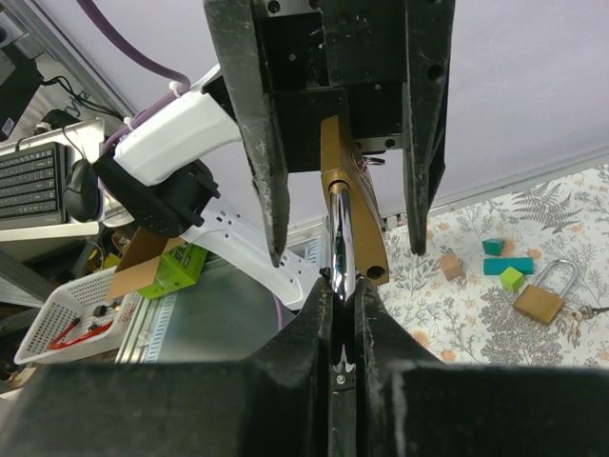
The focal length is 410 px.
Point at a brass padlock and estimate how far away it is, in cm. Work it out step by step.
Location: (538, 302)
Edge pixels: (535, 280), (563, 300)
Span in the image = sqrt((563 - 535)**2 + (300 - 280)**2) = 34 px
Physical span ~ 5.3 cm
Distance from the camera = focal length * physical span / span in the image = 410 * 5.3 / 34 = 63.9 cm
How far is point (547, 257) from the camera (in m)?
0.66
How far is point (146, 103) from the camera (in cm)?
72.9
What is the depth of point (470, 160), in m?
0.83
